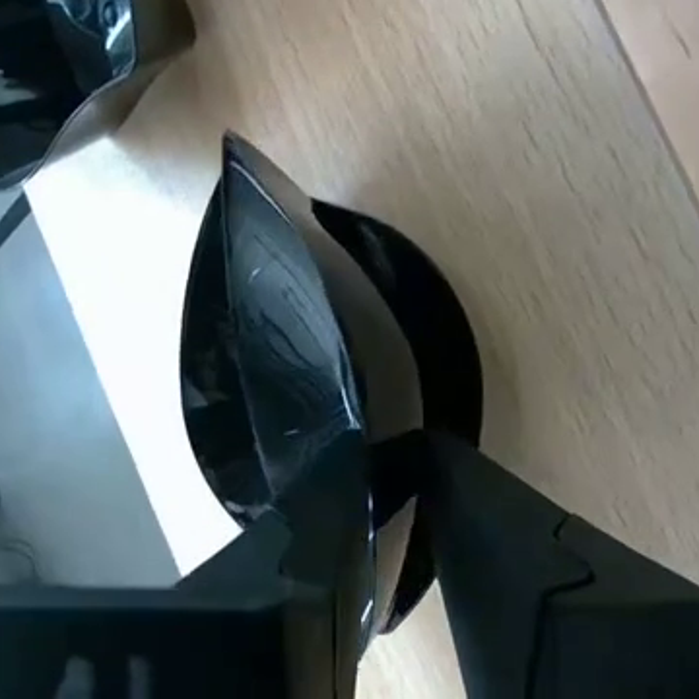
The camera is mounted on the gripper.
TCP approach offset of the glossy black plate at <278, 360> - 10 mm
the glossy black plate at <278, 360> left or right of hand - Left
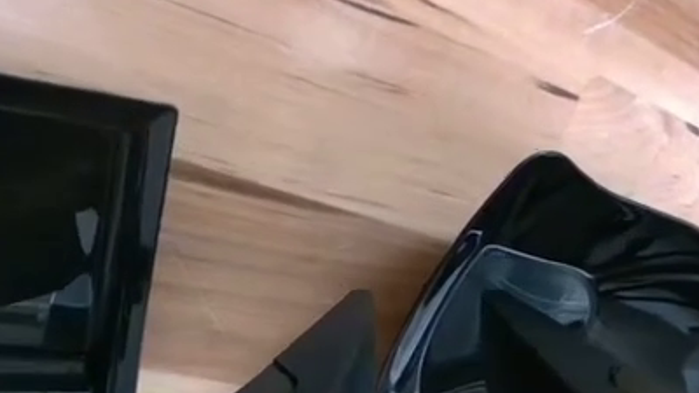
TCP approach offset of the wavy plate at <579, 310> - 15 mm
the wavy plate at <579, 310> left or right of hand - Right
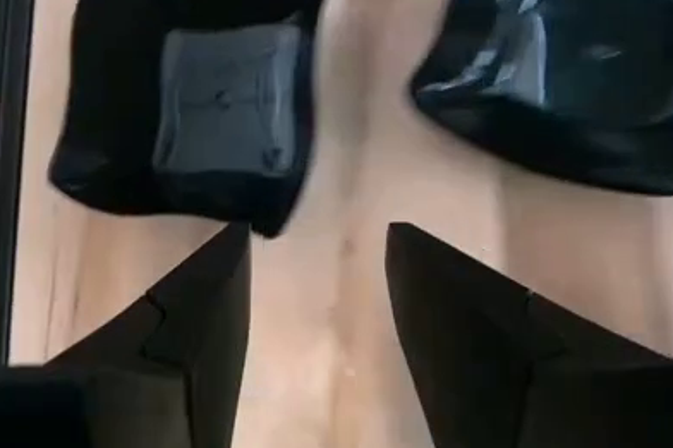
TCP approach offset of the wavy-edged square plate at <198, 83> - 100 mm
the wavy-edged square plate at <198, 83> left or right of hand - Left
